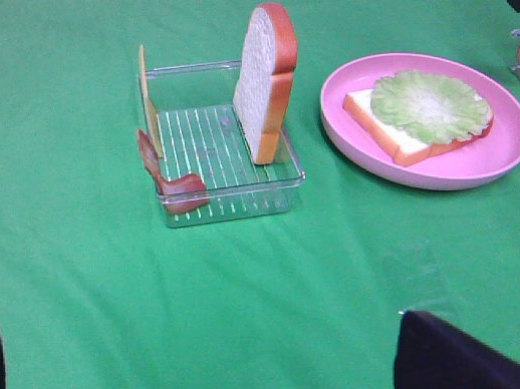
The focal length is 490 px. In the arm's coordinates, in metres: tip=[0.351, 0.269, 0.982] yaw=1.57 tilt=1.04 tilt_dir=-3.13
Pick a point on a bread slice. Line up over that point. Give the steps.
Bread slice: pixel (269, 50)
Spot straight below the gripper: below the image
Gap right in the image ≈ 0.064 m
Gap up in the image ≈ 0.342 m
Image right, in the arm's axes = (cos(yaw), sin(yaw)) = (cos(1.57), sin(1.57)) = (0.001, 1.000)
Image up, in the arm's axes = (-sin(yaw), cos(yaw)) = (-1.000, 0.001)
Move = gap right × image right + gap up × image up = 0.064 × (0.001, 1.000) + 0.342 × (-1.000, 0.001) = (-0.342, 0.064) m
Target = tip + move = (0.351, 0.269) + (-0.342, 0.064) = (0.009, 0.333) m
Distance to move = √((-0.342)² + 0.064²) = 0.348 m
Lined up to begin with (within 0.02 m)? 0.348 ≥ 0.02, so no
